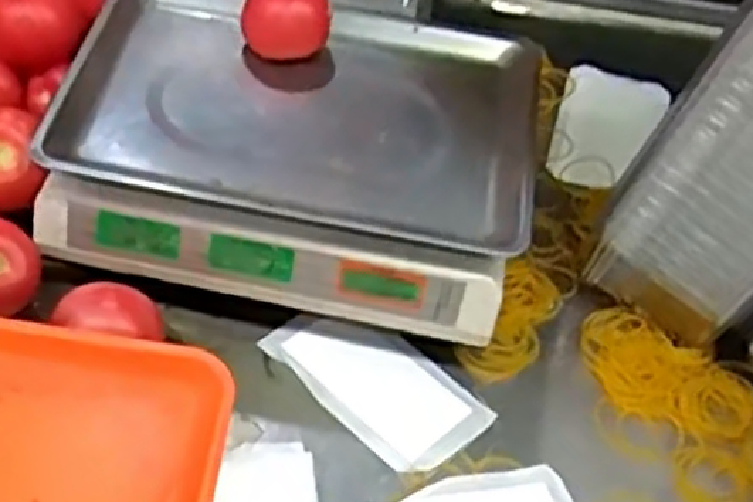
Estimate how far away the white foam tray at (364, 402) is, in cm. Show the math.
Edges: (294, 318), (458, 452)
Real span ~ 15.3 cm
Apparent span = sqrt((458 - 294)**2 + (452 - 318)**2) = 212 px
Focal length ~ 1020 px
Distance from the camera = focal length * real span / apparent span = 1020 * 15.3 / 212 = 73.6 cm
